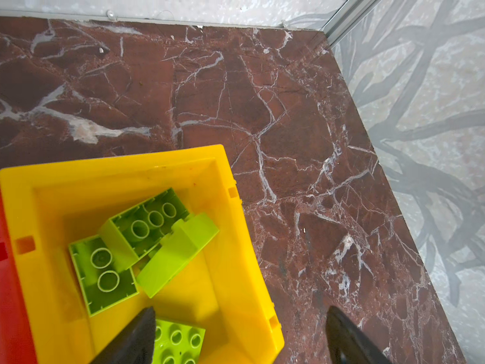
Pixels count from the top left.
From the yellow bin near (62, 197) to the small lime green lego near (192, 234): what is the 3D move in camera-relative left/right, up/down and forward/back?
1) left by 7.1 cm, up by 2.3 cm, forward by 2.1 cm
2) left by 7.1 cm, down by 2.3 cm, forward by 2.1 cm
3) right by 7.1 cm, down by 2.3 cm, forward by 2.1 cm
4) right by 7.1 cm, up by 2.3 cm, forward by 2.1 cm
3

Which horizontal direction in the frame leads the lime green brick near (107, 286) to the small lime green lego near (192, 234)?
1) left
2) right
2

To get the yellow bin near (62, 197) to the lime green brick near (107, 286), which way does it have to go in the frame: down or up?
1) up
2) down
2

Is the measured width of the small lime green lego near (192, 234) above 5.2 cm?
1) No
2) Yes
1

